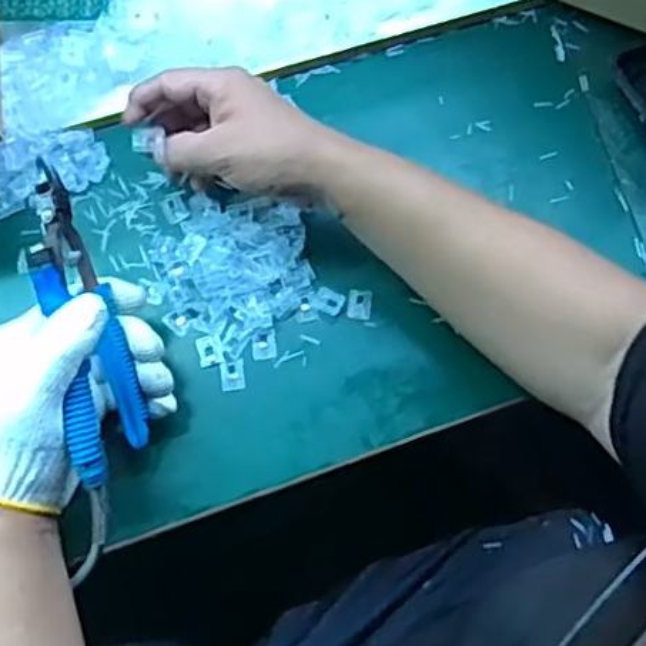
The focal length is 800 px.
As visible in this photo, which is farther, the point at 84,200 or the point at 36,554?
the point at 84,200

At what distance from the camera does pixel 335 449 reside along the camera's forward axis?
1.760 feet

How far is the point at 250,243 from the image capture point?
1.857 feet

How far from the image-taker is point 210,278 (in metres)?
0.559

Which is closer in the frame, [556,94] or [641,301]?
[641,301]

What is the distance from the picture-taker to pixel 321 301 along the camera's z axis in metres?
0.561

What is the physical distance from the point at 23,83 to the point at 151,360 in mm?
248

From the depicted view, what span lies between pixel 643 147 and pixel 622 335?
208 mm

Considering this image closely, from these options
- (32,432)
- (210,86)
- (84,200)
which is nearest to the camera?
(32,432)

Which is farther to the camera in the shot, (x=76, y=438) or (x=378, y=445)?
(x=378, y=445)

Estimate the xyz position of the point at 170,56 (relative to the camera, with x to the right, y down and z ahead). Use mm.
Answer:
(-116, -204, 592)

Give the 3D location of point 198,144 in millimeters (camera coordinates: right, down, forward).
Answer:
(-78, -113, 496)

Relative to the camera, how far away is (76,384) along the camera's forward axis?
456mm

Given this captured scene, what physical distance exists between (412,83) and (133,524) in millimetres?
378

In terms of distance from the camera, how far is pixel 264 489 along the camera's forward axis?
1.758 ft

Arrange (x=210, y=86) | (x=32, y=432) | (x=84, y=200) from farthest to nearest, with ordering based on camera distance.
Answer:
(x=84, y=200) > (x=210, y=86) > (x=32, y=432)

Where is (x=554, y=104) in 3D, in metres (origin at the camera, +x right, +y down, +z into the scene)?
(0.183, -0.172, 0.608)

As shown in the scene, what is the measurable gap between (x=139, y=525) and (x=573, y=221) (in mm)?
367

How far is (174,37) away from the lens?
1.937 feet

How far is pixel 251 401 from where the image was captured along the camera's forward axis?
546mm

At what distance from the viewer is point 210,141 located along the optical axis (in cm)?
49.4

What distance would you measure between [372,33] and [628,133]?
0.215m

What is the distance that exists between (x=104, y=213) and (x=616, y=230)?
0.376m
